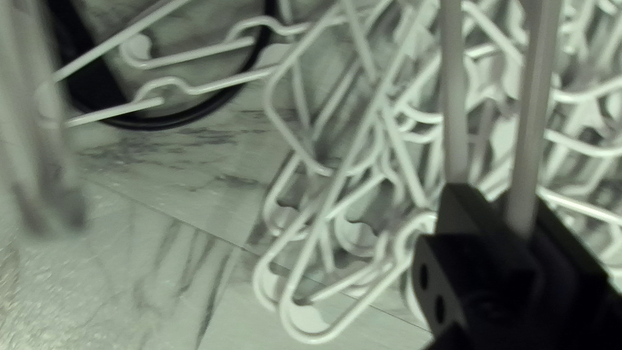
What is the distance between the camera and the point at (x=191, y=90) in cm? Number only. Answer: 39.3
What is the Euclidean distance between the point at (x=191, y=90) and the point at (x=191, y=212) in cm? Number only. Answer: 7.6
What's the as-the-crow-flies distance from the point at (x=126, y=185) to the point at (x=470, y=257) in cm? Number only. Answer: 29.1
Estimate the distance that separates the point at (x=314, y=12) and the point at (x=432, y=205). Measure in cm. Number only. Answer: 14.2
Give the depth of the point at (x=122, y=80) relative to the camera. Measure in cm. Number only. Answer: 40.3
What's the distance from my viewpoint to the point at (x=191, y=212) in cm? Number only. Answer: 38.7
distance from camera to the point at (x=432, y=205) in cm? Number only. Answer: 37.8
